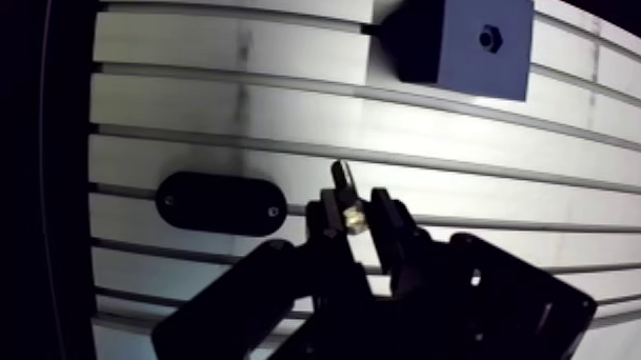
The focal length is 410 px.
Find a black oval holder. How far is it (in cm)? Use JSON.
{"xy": [220, 203], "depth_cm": 30.5}
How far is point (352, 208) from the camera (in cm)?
17.7
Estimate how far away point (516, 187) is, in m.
0.333
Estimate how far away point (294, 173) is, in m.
0.320
